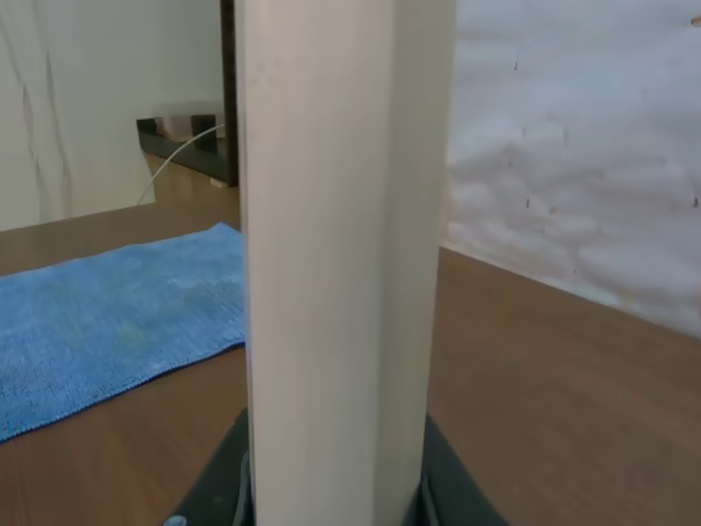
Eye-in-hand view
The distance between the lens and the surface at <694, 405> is 33.8 cm.
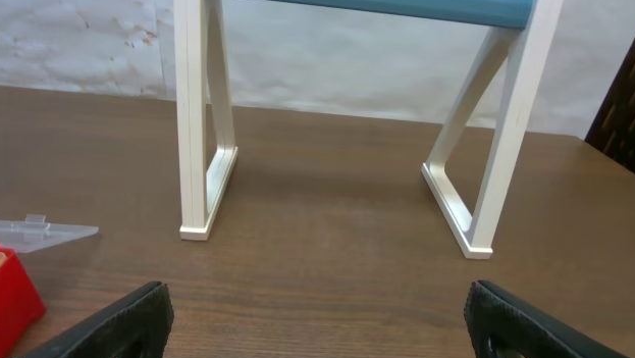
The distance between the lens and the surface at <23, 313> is 22.6 cm.
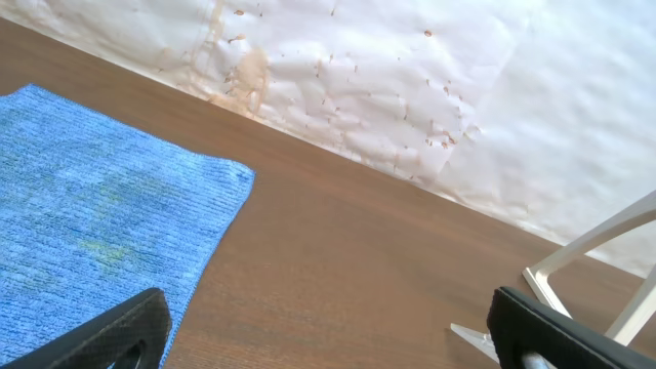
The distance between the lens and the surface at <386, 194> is 56.5 cm.
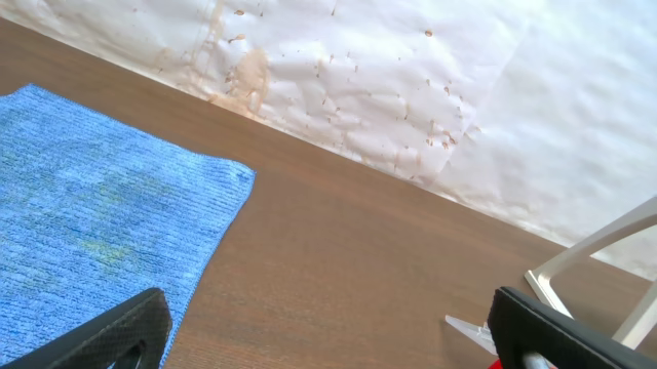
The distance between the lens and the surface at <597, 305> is 53.7 cm.
